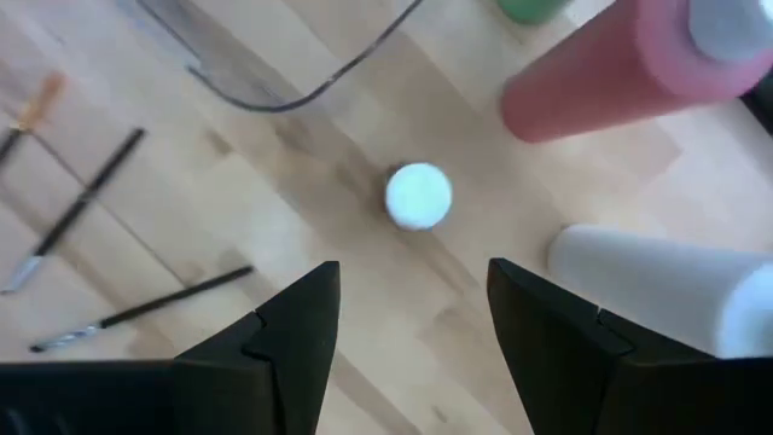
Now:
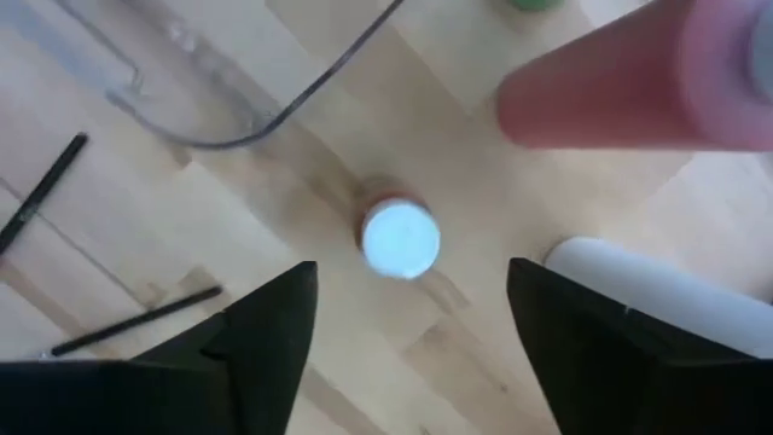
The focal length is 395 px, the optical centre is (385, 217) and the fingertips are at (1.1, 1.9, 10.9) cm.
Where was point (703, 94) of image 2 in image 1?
[665, 60]
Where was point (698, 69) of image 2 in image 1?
[659, 41]
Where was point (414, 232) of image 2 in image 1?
[433, 185]
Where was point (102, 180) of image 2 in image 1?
[153, 169]
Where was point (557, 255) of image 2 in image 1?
[559, 241]
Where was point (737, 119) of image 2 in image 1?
[694, 77]
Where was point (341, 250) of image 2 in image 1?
[362, 235]
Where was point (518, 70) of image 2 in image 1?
[518, 73]
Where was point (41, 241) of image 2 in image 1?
[98, 221]
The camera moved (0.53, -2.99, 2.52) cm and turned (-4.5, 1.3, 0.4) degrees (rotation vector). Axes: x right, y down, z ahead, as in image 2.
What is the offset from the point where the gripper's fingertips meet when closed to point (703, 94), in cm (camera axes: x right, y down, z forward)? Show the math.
In image 1: (665, 60)
Lens distortion: small
Corrected for the turn = (665, 60) rotated by (4.5, -1.3, -0.4) degrees = (660, 24)
Disparity in y = 24 - 94 = -70 px
Pixels from centre = 24 - 217 = -193 px
Depth = (focal length * move down - pixels from centre * move ahead) / disparity = (395 * (-2.99) - (-193) * 2.52) / (-70) = (-1181.05 - (-486.36)) / (-70) = -694.69 / (-70) = 9.9 cm
Right of the camera = (x - centre x) * depth / focal length = (703 - 385) * 9.9 / 395 = 8.0 cm
Down from the camera = (y - centre y) * depth / focal length = (94 - 217) * 9.9 / 395 = -3.1 cm
From the fingertips = (right, down, depth) - fingertips = (8.0, -3.1, 9.9) - (1.1, 1.9, 10.9) = (6.9, -5.0, -1.0) cm
Between the fingers? no
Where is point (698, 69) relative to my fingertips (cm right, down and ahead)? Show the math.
In image 1: (659, 41)
Lens distortion: small
Corrected for the turn = (659, 41) rotated by (4.5, -1.3, -0.4) degrees = (655, 4)
Disparity in y = 4 - 69 = -65 px
Pixels from centre = 4 - 217 = -213 px
Depth = (focal length * move down - pixels from centre * move ahead) / disparity = (395 * (-2.99) - (-213) * 2.52) / (-65) = (-1181.05 - (-536.76)) / (-65) = -644.29 / (-65) = 9.9 cm
Right of the camera ≈ 8.0 cm
Down from the camera ≈ -3.8 cm
From the fingertips = (right, down, depth) - fingertips = (8.0, -3.8, 9.9) - (1.1, 1.9, 10.9) = (6.9, -5.7, -1.0) cm
Between the fingers? no
